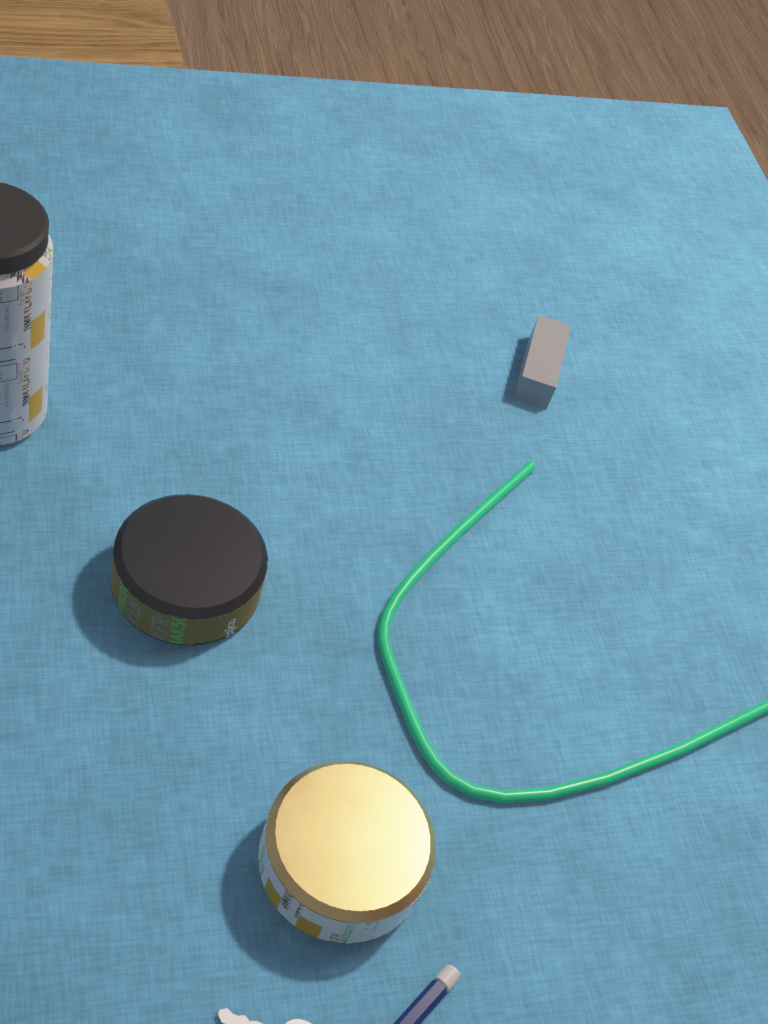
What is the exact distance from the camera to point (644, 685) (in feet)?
2.64

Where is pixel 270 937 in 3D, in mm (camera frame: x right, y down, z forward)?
(-55, 206, 662)

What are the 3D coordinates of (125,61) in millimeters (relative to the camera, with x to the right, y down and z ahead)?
(-334, -582, 1766)

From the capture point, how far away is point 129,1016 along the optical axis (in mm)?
625

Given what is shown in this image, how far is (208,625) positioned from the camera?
0.74 meters

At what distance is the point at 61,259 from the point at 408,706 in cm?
39.9

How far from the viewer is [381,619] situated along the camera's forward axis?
30.95 inches

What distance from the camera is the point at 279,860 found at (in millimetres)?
650

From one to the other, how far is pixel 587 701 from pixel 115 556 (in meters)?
0.28

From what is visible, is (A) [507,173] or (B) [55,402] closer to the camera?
(B) [55,402]

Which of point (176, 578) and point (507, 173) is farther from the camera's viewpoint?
point (507, 173)

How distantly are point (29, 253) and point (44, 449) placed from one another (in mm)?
148

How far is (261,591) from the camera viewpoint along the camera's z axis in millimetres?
764

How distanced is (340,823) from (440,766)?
84 millimetres

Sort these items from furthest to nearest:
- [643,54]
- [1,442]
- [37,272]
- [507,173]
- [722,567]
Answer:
[643,54], [507,173], [722,567], [1,442], [37,272]

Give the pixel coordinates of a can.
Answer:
[188,569]

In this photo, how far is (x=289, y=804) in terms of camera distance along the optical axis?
66.9cm

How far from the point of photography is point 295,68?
264.0 cm
